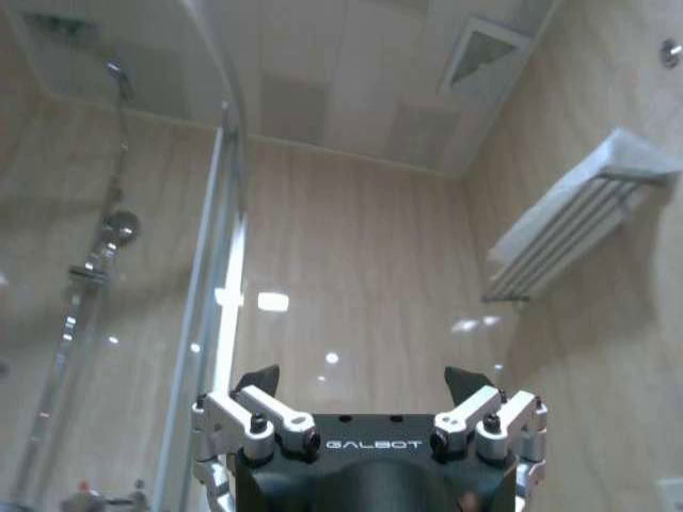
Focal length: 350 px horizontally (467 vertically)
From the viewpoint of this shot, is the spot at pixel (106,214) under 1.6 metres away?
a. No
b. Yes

b. Yes

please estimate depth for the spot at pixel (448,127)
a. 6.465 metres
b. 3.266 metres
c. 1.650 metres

c. 1.650 metres

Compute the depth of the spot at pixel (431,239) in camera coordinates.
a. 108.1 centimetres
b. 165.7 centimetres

b. 165.7 centimetres

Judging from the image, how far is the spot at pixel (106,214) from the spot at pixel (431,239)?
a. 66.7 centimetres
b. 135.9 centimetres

b. 135.9 centimetres

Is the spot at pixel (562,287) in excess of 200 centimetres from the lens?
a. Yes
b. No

b. No

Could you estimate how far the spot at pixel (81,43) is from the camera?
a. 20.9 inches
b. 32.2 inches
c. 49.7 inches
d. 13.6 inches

c. 49.7 inches

